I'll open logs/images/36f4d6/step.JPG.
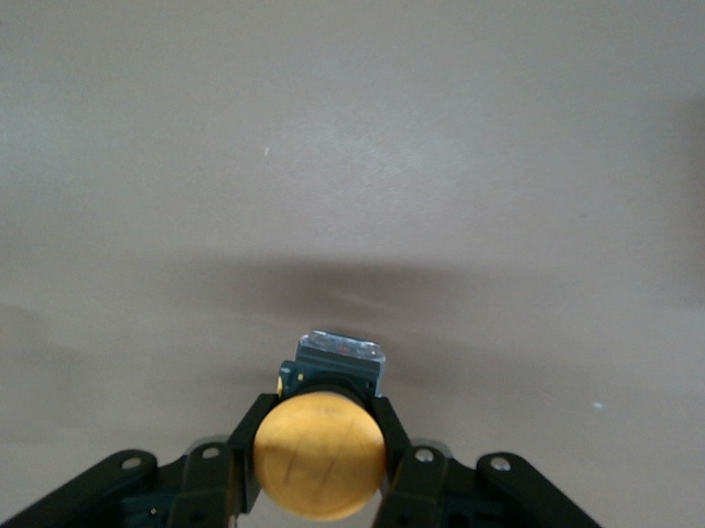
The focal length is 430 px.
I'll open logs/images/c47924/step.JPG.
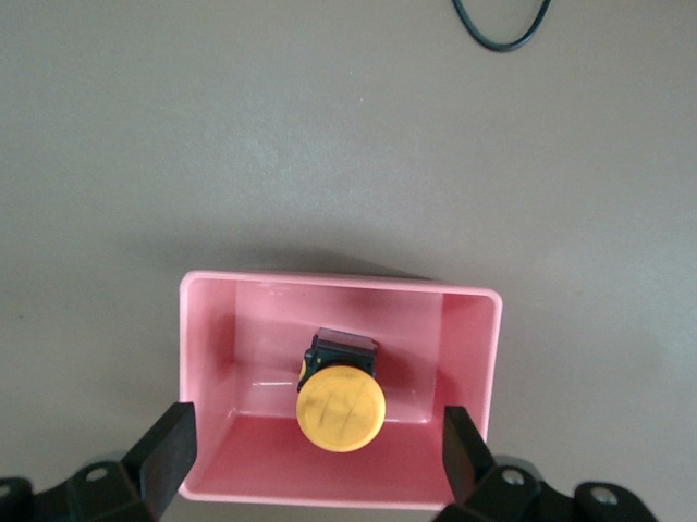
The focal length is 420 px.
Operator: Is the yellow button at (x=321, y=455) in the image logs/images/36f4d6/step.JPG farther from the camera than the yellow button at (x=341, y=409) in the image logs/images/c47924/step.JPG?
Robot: nope
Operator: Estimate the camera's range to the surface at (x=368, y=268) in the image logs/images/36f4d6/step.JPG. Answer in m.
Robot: 0.230 m
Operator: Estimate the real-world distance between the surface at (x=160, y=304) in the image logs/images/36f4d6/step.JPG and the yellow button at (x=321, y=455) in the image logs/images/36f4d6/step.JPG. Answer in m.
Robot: 0.153 m
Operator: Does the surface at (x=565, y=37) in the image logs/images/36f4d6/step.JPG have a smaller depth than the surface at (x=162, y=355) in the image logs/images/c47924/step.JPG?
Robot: yep
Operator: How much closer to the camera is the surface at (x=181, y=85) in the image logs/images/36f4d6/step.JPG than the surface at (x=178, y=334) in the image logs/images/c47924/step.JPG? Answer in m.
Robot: 0.034 m
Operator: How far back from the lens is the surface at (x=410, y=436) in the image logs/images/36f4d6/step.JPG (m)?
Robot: 0.239 m
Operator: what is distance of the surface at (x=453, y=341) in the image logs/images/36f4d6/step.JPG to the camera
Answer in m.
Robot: 0.233 m
